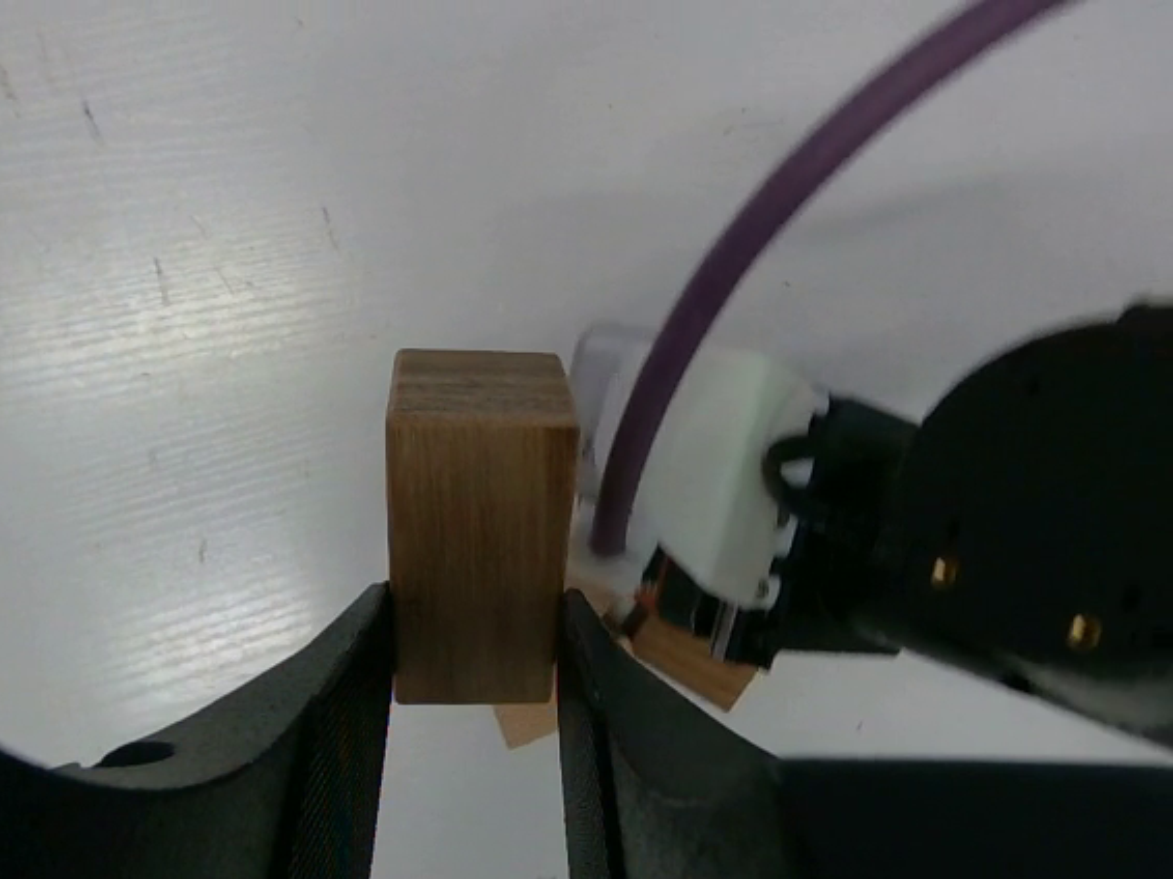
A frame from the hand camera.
To grasp the dark brown block, what opening width is needed?
a: 29 mm b: 17 mm c: 49 mm
a
longest dimension the dark brown block
a: 63 mm b: 131 mm
a
what is distance of the dark brown block to the camera
a: 131 mm b: 261 mm c: 521 mm d: 66 mm
a
